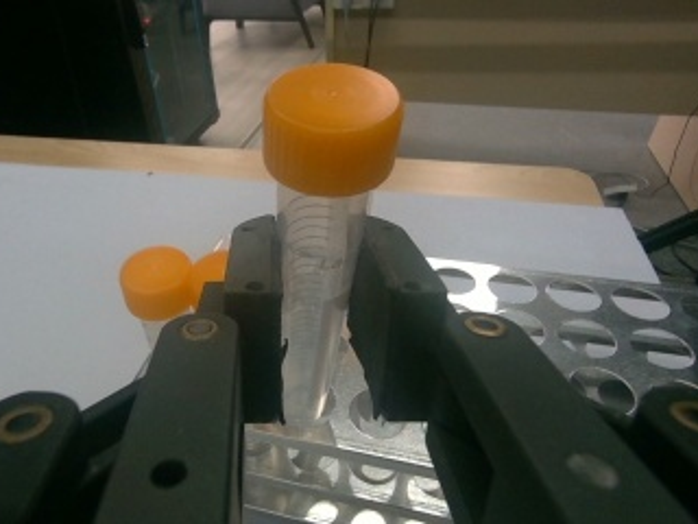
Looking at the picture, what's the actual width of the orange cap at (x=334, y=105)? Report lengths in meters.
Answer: about 0.018 meters
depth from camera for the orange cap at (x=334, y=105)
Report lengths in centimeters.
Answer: about 6.0 centimeters
